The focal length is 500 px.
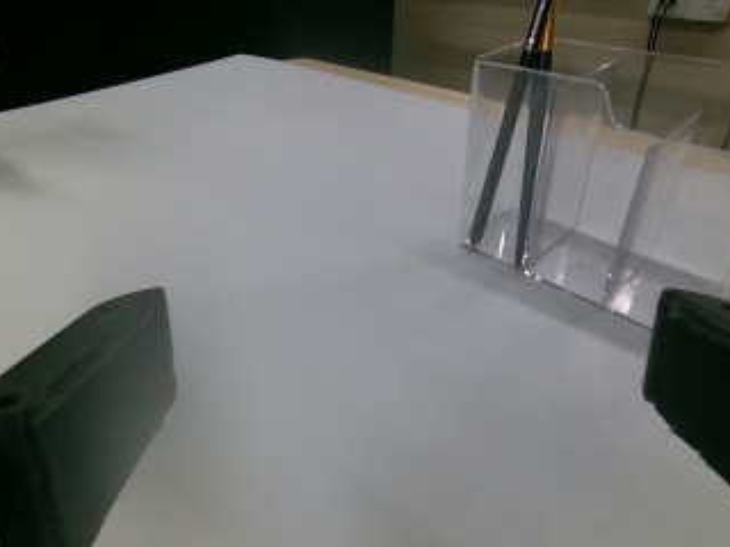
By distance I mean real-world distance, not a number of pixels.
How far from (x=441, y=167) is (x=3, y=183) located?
0.326 meters

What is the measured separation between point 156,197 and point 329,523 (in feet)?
0.862

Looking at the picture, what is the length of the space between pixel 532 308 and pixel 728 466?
6.30 inches

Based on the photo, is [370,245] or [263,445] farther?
[370,245]

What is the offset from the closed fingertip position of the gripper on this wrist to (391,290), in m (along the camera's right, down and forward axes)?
(0.004, 0.002, 0.136)

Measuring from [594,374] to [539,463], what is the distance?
51mm

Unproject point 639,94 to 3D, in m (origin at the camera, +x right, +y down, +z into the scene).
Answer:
(0.129, -0.084, 0.232)

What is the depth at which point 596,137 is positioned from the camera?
19.7 centimetres

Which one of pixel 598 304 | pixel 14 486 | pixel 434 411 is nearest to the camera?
pixel 14 486

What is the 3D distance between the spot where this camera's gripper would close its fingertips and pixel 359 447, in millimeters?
85

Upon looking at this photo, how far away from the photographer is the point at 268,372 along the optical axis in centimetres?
20.7

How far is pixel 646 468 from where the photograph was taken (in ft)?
0.542

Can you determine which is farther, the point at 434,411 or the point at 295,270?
the point at 295,270

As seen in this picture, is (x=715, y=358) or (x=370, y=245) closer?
(x=715, y=358)

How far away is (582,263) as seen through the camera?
227 mm

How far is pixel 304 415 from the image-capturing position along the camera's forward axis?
0.188m

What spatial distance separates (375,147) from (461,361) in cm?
23.9

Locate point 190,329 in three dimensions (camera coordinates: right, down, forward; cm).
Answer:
(-8.1, 2.6, 23.0)

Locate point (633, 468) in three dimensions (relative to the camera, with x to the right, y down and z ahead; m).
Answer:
(0.090, 0.065, 0.165)

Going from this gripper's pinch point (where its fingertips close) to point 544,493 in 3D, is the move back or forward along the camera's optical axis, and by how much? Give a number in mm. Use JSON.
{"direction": "forward", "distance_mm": 47}

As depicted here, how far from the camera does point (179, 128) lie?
1.475 feet

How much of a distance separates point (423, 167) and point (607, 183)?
178 millimetres

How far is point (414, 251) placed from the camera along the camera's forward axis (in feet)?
0.903

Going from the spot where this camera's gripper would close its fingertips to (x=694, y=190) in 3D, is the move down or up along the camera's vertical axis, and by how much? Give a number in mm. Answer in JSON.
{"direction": "up", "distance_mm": 37}

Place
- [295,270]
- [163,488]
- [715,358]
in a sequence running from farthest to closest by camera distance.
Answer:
1. [295,270]
2. [163,488]
3. [715,358]

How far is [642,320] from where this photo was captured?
8.58 inches

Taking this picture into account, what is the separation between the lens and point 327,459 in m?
0.173
